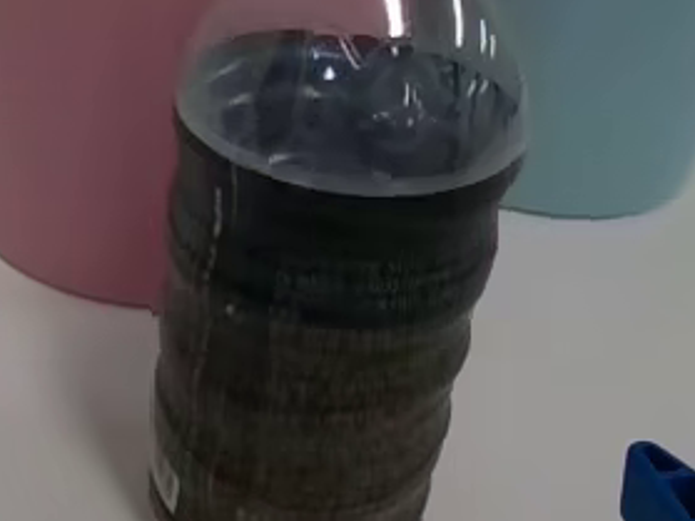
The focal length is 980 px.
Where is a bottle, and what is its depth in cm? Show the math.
Location: (352, 135)
Endpoints: (177, 165), (505, 190)
Span in pixels = √((505 − 177)² + (190 − 165)²) = 329 px
True span ≈ 6.1 cm
Distance = focal length × true span / span in pixels = 980 × 6.1 / 329 = 18.2 cm
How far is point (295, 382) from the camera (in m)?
0.189
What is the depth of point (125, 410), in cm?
28.2
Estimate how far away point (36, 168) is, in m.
0.305
